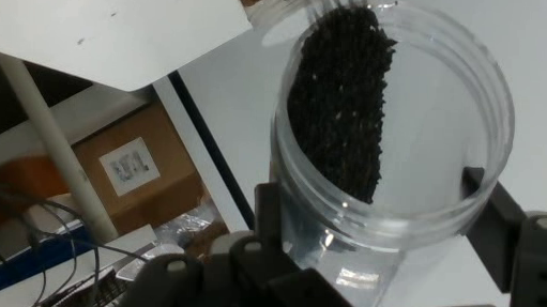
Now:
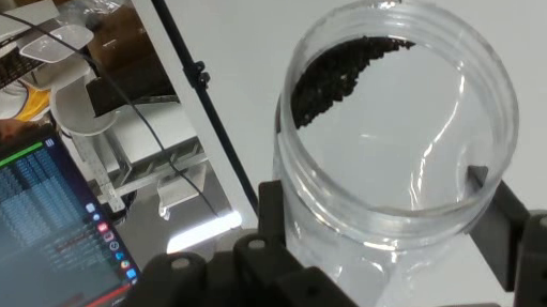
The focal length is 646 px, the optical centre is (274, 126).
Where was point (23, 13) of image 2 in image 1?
[124, 243]
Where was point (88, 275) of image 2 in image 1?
out of view
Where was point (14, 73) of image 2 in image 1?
[109, 295]
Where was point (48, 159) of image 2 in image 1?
out of view
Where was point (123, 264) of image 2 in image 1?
out of view
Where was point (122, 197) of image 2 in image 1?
out of view
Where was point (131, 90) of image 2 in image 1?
hidden
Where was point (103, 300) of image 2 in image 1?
out of view
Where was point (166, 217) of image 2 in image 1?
out of view
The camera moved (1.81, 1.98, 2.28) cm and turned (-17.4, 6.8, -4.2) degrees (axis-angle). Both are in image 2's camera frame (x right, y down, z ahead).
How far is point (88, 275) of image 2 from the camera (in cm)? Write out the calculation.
Match in image 1: out of view, so can't triangulate
Depth by eye ≈ 111.0 cm
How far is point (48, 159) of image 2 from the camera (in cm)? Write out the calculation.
Match in image 1: out of view, so can't triangulate
Depth by eye ≈ 104.2 cm
